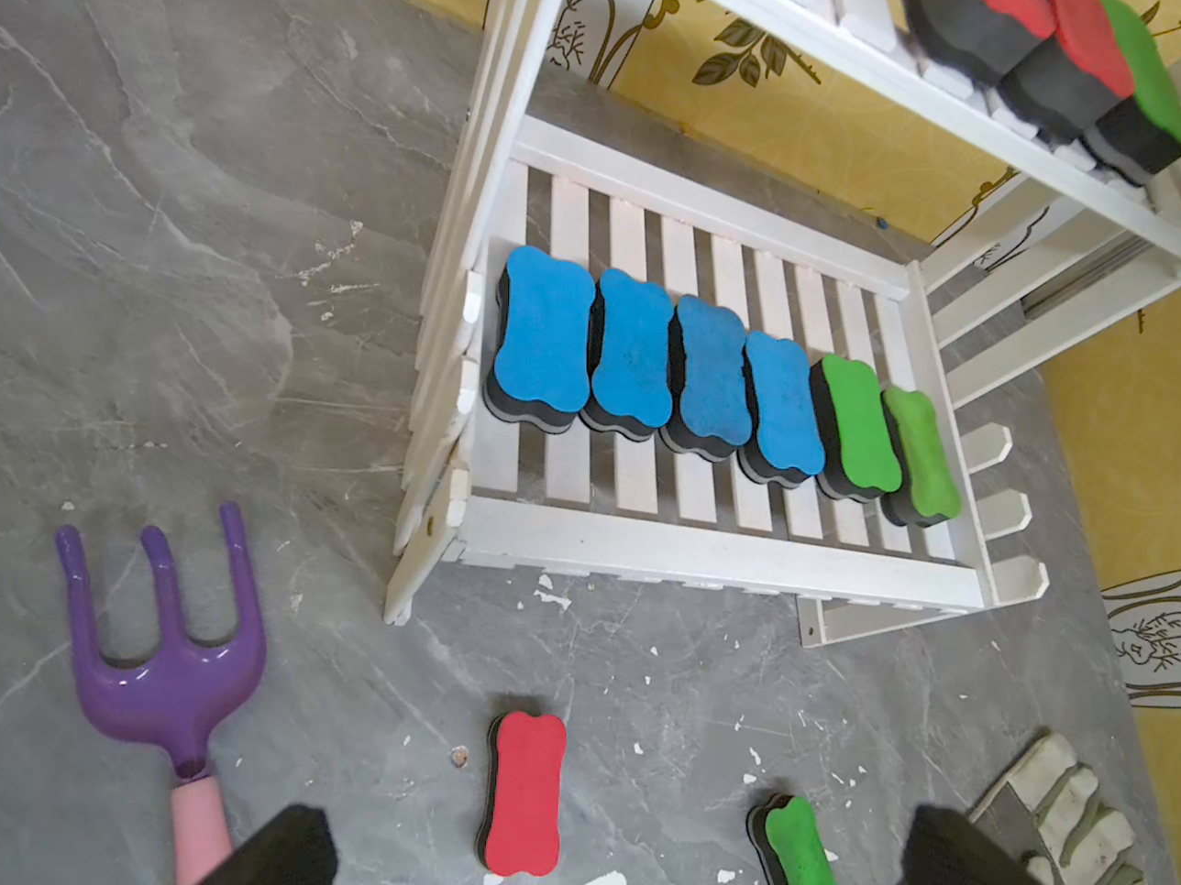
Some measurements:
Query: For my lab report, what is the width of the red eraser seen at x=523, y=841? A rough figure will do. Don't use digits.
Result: thirty-five millimetres
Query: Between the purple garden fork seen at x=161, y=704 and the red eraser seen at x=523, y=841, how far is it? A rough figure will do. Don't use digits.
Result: one hundred seventy-five millimetres
